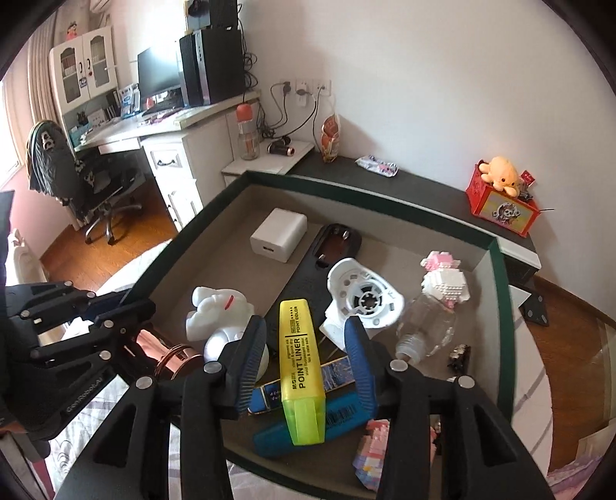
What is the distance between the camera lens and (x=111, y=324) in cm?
11.5

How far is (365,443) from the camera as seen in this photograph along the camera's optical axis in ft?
0.38

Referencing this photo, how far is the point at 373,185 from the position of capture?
3.018 feet

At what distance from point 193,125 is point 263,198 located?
76.9 cm

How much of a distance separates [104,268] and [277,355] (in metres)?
1.68

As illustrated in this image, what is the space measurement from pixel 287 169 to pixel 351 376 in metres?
0.94

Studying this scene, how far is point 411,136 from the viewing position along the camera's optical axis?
2.955 feet

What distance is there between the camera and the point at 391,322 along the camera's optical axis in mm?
135

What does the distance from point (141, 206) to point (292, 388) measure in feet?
6.36

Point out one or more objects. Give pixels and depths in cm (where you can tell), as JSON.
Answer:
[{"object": "blue oblong plastic case", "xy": [345, 414], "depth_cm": 13.1}, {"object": "highlighter", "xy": [298, 365], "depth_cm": 14.0}, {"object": "white round plastic fan housing", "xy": [364, 298], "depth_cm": 16.3}, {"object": "long black remote", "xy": [308, 269], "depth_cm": 21.0}, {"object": "clear plastic bottle", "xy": [427, 327]}]

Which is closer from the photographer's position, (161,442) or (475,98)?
(161,442)

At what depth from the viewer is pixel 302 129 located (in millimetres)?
1079

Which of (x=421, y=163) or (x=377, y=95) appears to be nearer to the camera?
(x=377, y=95)

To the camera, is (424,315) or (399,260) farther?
(399,260)

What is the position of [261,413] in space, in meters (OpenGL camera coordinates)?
(-0.029, -0.106, -0.141)

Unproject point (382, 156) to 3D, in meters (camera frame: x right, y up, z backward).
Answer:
(0.387, 0.524, -1.035)

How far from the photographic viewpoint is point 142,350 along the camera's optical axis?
0.416ft

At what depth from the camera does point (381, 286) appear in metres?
0.16
